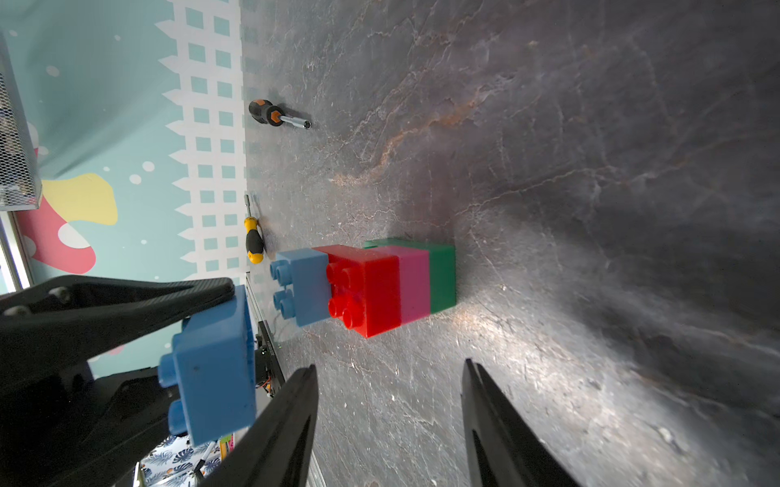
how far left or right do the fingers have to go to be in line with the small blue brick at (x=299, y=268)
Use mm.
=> 42 millimetres left, more or less.
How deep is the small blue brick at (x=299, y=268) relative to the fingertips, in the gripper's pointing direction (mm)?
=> About 49 millimetres, forward only.
